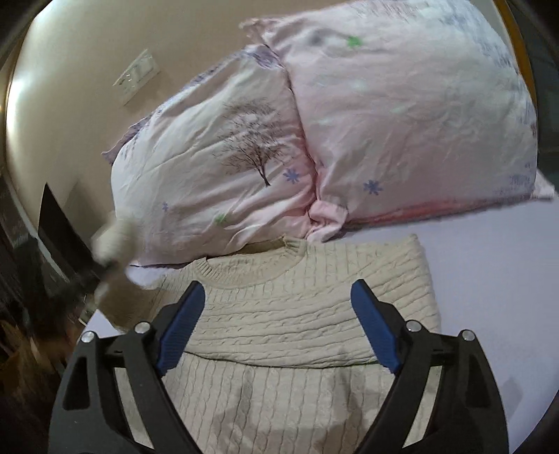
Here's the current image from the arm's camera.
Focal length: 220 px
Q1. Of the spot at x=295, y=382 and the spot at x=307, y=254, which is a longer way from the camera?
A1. The spot at x=307, y=254

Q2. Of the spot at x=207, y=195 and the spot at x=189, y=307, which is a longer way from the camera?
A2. The spot at x=207, y=195

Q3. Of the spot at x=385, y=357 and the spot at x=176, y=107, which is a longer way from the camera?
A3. The spot at x=176, y=107

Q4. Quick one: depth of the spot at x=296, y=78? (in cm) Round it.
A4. Approximately 26 cm

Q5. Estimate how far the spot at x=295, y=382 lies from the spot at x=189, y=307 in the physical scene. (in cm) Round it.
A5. Approximately 15 cm

